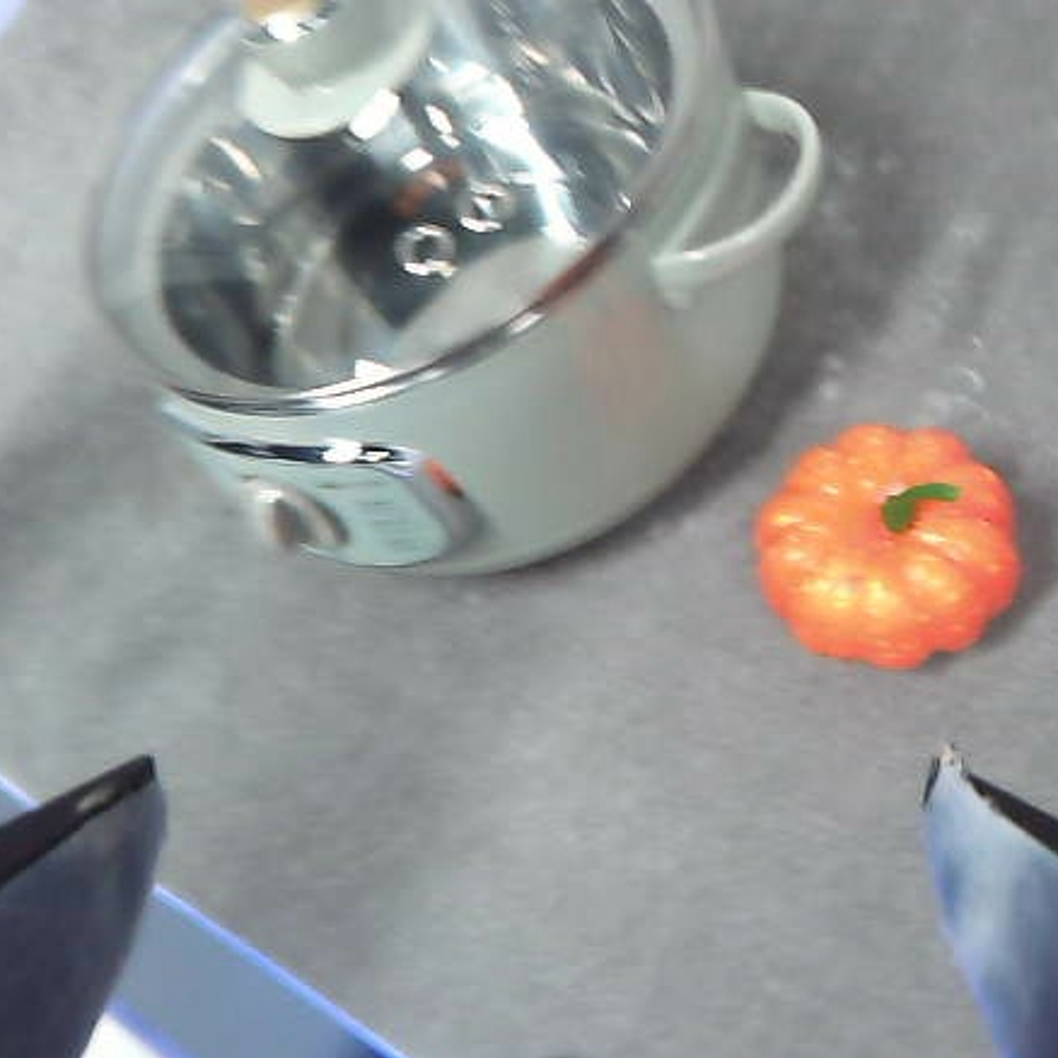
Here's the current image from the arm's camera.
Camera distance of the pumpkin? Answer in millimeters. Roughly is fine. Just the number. 341
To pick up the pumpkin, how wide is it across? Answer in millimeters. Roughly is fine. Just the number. 81
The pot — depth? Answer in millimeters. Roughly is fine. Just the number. 339
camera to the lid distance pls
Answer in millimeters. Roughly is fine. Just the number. 484
